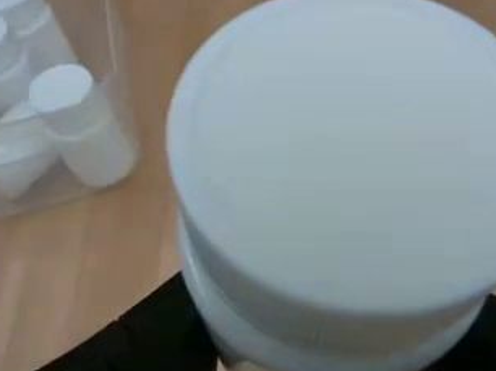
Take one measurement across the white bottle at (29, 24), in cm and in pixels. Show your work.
True span ~ 2.9 cm
Edges: (15, 34), (51, 10)
Apparent span = sqrt((51 - 15)**2 + (34 - 10)**2) = 43 px
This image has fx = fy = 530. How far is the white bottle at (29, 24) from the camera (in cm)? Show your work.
Depth = focal length * true span / apparent span = 530 * 2.9 / 43 = 35.7 cm
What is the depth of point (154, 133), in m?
0.36
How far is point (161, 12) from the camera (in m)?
0.43
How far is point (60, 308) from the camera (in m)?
0.29
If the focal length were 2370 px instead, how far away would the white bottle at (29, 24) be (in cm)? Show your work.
Depth = focal length * true span / apparent span = 2370 * 2.9 / 43 = 159.8 cm
